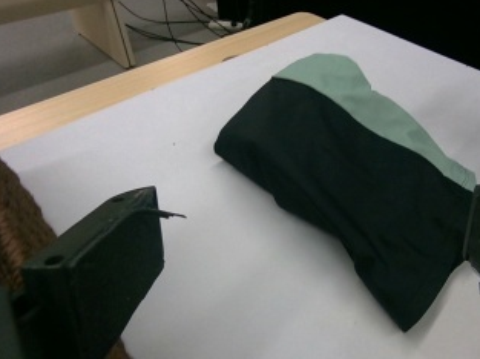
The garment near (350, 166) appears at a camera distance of 28.3 cm.
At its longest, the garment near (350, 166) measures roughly 23.8 cm.
